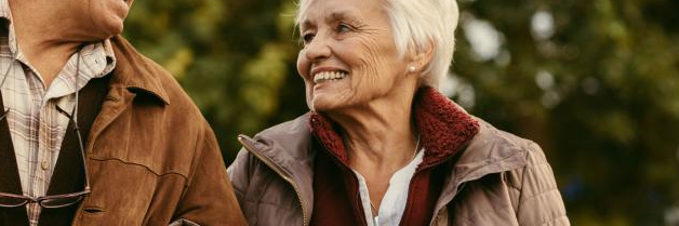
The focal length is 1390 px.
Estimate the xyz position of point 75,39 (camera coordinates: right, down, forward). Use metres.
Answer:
(-0.51, -0.14, 2.72)

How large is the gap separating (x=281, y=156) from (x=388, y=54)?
336 mm

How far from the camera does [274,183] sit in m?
3.12

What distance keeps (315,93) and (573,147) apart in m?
5.34

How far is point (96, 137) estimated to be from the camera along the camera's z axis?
2.64 metres

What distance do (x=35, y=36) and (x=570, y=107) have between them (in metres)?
5.61

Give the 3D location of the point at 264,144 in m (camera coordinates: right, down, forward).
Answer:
(-0.17, 0.07, 3.14)

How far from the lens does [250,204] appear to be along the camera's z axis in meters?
3.10

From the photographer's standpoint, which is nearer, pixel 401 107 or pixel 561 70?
pixel 401 107

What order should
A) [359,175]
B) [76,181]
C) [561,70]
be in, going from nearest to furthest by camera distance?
[76,181], [359,175], [561,70]

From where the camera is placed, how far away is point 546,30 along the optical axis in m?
7.97

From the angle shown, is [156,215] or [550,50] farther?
[550,50]

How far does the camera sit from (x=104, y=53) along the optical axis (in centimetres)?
278

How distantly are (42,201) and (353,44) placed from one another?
85 cm

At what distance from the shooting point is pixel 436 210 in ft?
9.78

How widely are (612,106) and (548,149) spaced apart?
52 centimetres

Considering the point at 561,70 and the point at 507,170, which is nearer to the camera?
the point at 507,170

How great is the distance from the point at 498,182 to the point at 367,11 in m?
0.49

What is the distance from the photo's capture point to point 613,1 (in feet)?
24.9

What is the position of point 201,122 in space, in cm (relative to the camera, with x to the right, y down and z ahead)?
(-29, 2, 293)

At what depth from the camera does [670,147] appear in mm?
8280

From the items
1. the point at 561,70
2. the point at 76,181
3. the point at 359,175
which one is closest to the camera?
the point at 76,181

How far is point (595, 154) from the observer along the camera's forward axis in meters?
8.30
